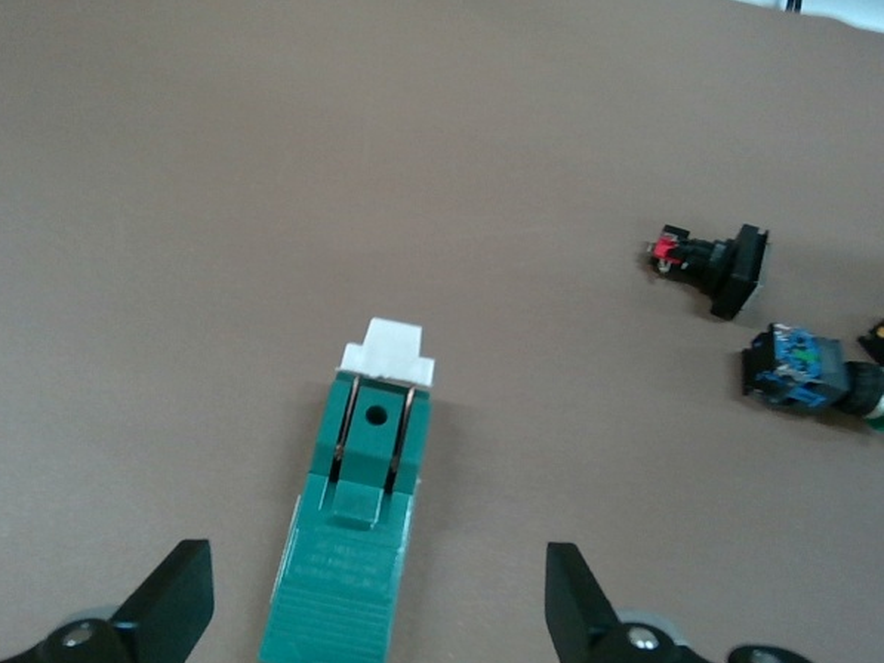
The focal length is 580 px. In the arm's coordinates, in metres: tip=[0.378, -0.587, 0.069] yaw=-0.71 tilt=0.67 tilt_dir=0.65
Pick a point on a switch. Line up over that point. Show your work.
Switch: pixel (359, 532)
Going straight down, the gripper lands at: (365, 602)
Offset right in the image ≈ -0.003 m
Offset up in the image ≈ 0.025 m
Image right, in the arm's axes = (cos(yaw), sin(yaw)) = (cos(-0.71), sin(-0.71)) = (0.758, -0.652)
Image up, in the arm's axes = (-sin(yaw), cos(yaw)) = (0.652, 0.758)
Move = offset right × image right + offset up × image up = -0.003 × (0.758, -0.652) + 0.025 × (0.652, 0.758) = (0.014, 0.021) m
New position = tip + move = (0.378, -0.587) + (0.014, 0.021) = (0.392, -0.566) m
Distance to move = √(0.014² + 0.021²) = 0.025 m
Lined up already (within 0.02 m)? 0.025 ≥ 0.02, so no
